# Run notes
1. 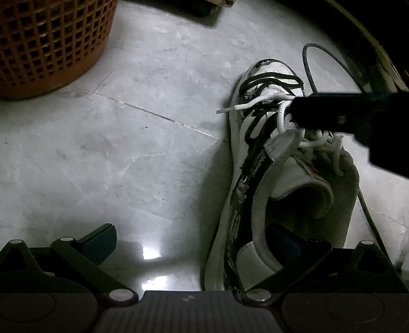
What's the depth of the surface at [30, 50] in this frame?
0.134 m
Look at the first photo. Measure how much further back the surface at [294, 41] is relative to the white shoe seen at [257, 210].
0.280 m
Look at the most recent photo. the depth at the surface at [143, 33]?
0.281 m
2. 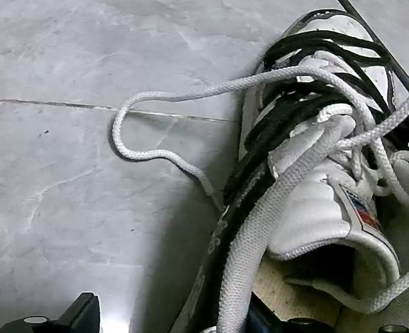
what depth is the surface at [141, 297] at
0.208 m
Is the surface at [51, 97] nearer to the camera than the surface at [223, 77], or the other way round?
the surface at [51, 97]
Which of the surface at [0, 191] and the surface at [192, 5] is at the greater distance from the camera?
the surface at [192, 5]
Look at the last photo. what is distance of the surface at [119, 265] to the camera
0.211 m
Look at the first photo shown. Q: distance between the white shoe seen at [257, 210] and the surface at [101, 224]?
0.132 m
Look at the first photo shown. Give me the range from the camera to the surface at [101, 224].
0.185 m
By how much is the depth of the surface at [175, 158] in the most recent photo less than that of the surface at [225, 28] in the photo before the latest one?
0.103 m
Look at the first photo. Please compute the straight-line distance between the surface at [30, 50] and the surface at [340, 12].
0.622 m
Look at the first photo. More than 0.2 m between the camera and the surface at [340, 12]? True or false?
true
